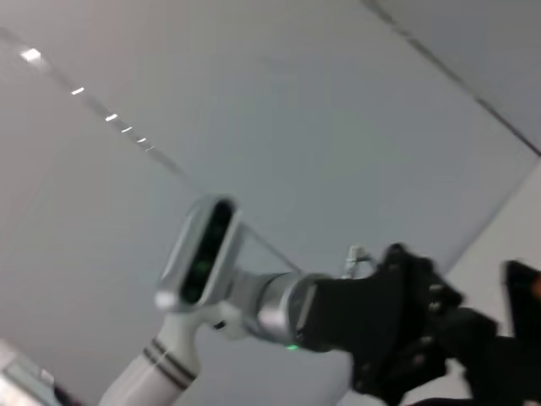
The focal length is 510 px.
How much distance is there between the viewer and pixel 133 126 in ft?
2.65

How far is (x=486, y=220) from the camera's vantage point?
0.84 m

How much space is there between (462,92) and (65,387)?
0.79 m

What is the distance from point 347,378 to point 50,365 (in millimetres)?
478

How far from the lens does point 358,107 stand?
828mm

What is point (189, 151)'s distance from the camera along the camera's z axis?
0.82 m

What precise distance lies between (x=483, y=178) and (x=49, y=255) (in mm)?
707

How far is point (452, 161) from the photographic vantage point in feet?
2.76

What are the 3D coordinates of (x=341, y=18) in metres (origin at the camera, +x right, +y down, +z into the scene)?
(0.103, -0.295, 0.816)

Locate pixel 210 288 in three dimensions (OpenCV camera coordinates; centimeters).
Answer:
(-5.6, 7.2, 44.1)

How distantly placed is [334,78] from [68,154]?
0.43 meters

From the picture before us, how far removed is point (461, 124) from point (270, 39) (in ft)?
1.11

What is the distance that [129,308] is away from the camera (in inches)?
32.49

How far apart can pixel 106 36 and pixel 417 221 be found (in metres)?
0.57

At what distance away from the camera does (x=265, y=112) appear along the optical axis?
2.691 ft

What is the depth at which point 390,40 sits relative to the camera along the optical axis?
823mm

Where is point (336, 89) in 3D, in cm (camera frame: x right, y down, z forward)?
(9.6, -18.5, 82.4)

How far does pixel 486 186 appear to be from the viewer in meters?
0.84
